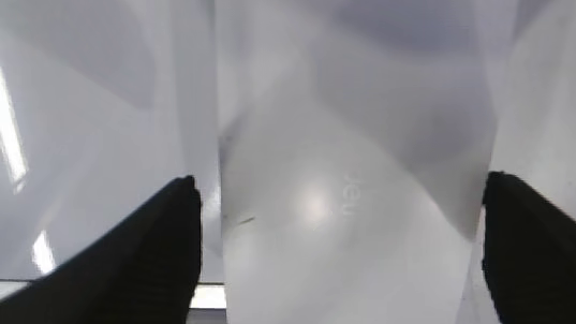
tool tip to the eraser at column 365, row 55 along axis - 0.2 in
lateral gap from the gripper to the eraser - 0.2 in to the right
tool-frame up/down offset to the eraser - 1.4 in up
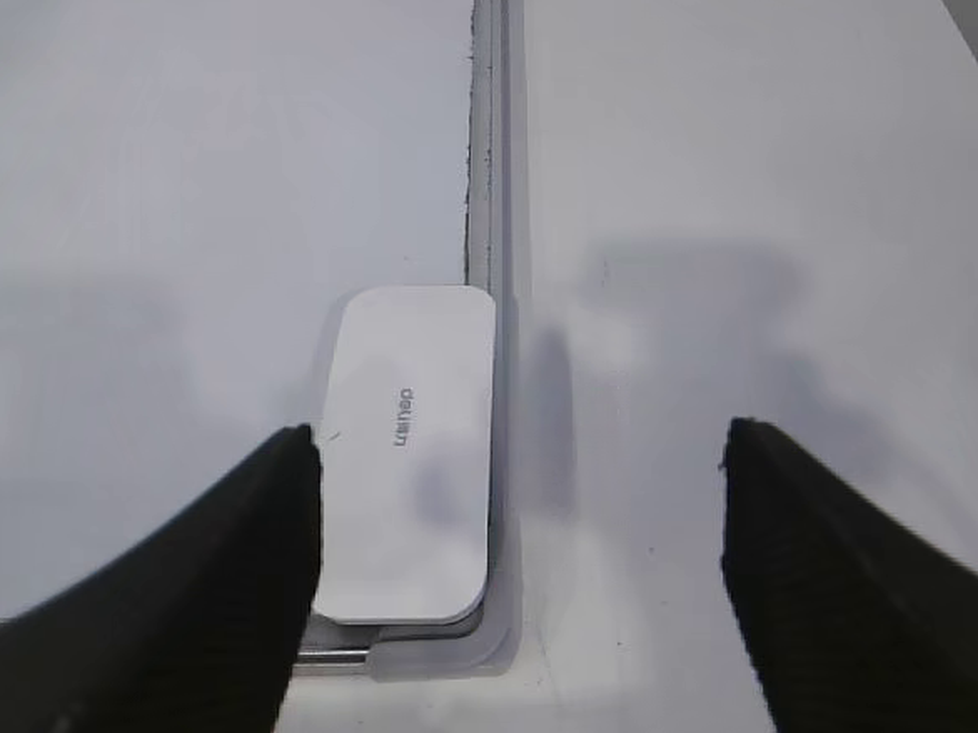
tool tip to the eraser at column 406, row 454 along axis - 5.4 in
lateral gap from the gripper to the eraser at column 406, row 454 - 1.5 in to the left
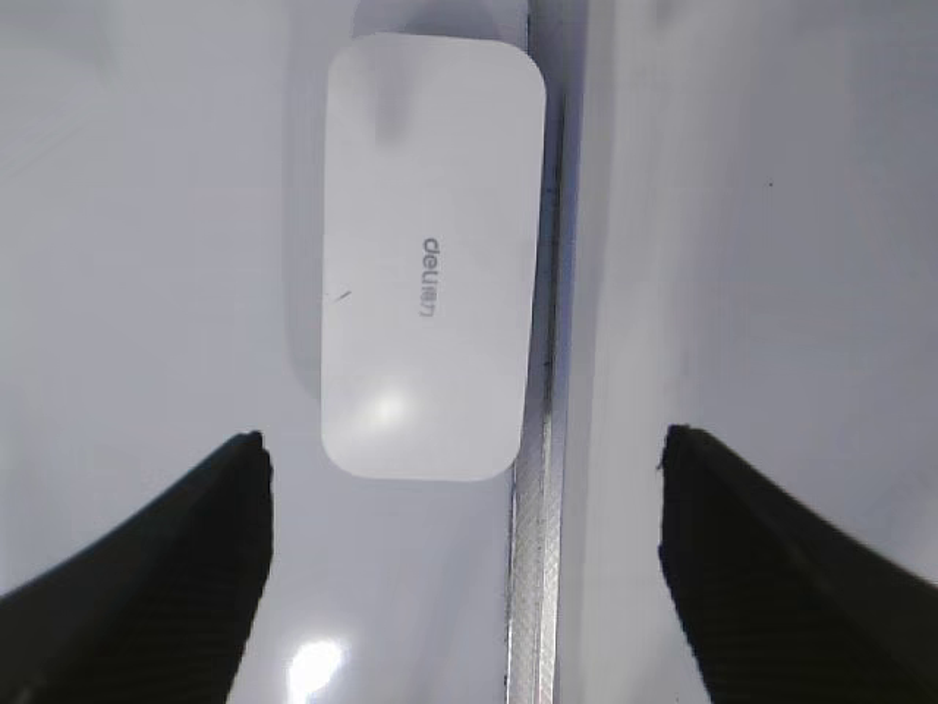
tool tip to the eraser at column 460, row 437 along axis - 3.2 in
